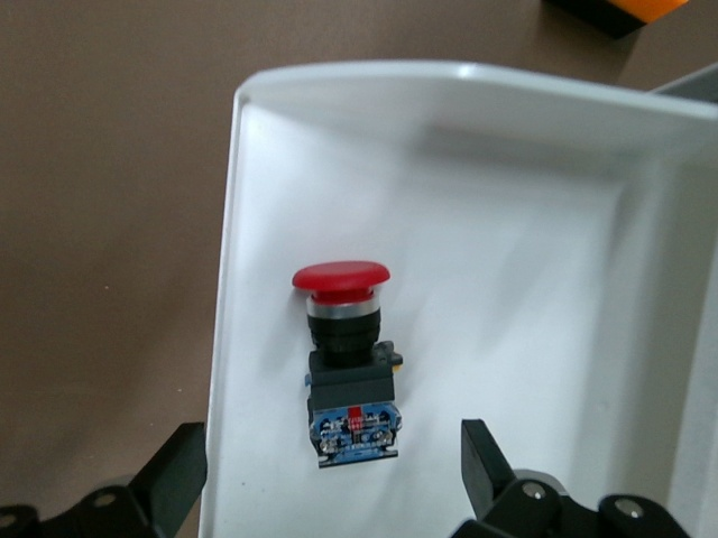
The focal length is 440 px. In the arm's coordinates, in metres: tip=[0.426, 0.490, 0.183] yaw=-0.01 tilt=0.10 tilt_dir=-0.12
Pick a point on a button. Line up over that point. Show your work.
Button: at (346, 359)
Spot straight below the gripper: (329, 397)
Error right in the image ~ 0.007 m
Error up in the image ~ 0.017 m
Image right, in the arm's axes = (cos(yaw), sin(yaw)) = (cos(-0.01), sin(-0.01)) = (1.000, -0.010)
Image up, in the arm's axes = (-sin(yaw), cos(yaw)) = (0.010, 1.000)
Move = error right * image right + error up * image up = 0.007 * (1.000, -0.010) + 0.017 * (0.010, 1.000) = (0.007, 0.017) m
New position = tip + move = (0.426, 0.490) + (0.007, 0.017) = (0.433, 0.507) m
Length of the move = sqrt(0.007**2 + 0.017**2) = 0.018 m
Lined up before the move (within 0.02 m)? 0.018 < 0.02, so yes
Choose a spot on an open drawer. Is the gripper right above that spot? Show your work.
Open drawer: at (258, 224)
Spot straight below the gripper: (329, 397)
Error right in the image ~ -0.030 m
Error up in the image ~ 0.077 m
Image right, in the arm's axes = (cos(yaw), sin(yaw)) = (cos(-0.01), sin(-0.01)) = (1.000, -0.010)
Image up, in the arm's axes = (-sin(yaw), cos(yaw)) = (0.010, 1.000)
Move = error right * image right + error up * image up = -0.030 * (1.000, -0.010) + 0.077 * (0.010, 1.000) = (-0.029, 0.077) m
New position = tip + move = (0.426, 0.490) + (-0.029, 0.077) = (0.397, 0.567) m
Length of the move = sqrt((-0.029)**2 + 0.077**2) = 0.082 m
Lined up (within 0.02 m)? 0.082 >= 0.02, so no
